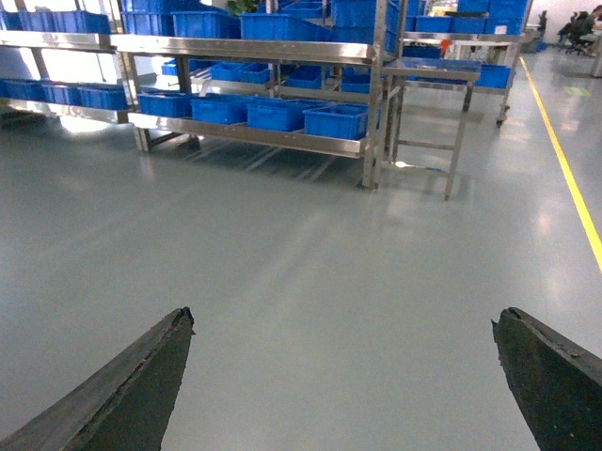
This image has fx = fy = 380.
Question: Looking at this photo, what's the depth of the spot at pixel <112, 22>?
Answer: 2.7 meters.

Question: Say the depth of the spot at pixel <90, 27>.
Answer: The spot at pixel <90, 27> sits about 2.7 meters away.

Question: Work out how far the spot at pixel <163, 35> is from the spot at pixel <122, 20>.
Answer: 0.4 meters

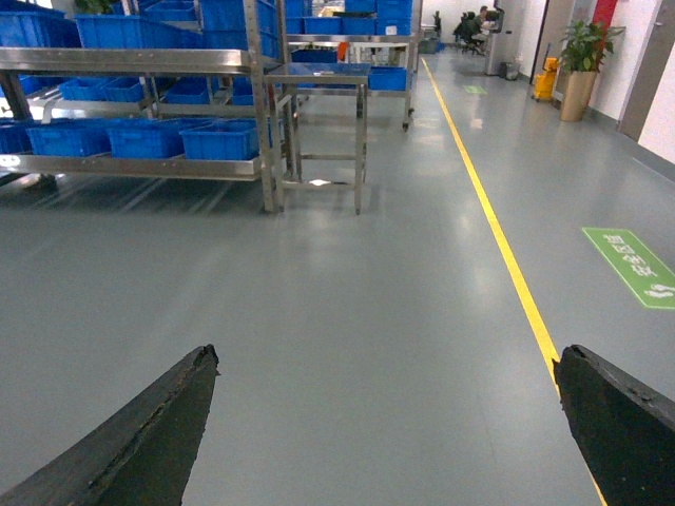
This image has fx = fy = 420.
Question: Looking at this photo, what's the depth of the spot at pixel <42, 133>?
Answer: 2.3 meters.

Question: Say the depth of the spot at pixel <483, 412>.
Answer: The spot at pixel <483, 412> sits about 1.3 meters away.

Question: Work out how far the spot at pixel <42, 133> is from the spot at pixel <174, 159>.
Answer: 0.7 meters

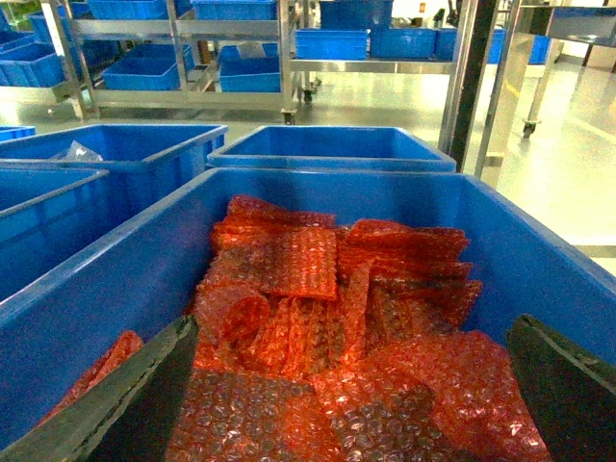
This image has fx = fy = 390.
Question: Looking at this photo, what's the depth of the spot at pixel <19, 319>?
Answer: 0.2 meters.

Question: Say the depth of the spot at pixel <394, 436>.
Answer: The spot at pixel <394, 436> sits about 0.2 meters away.

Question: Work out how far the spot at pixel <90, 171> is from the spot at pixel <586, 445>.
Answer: 0.6 meters

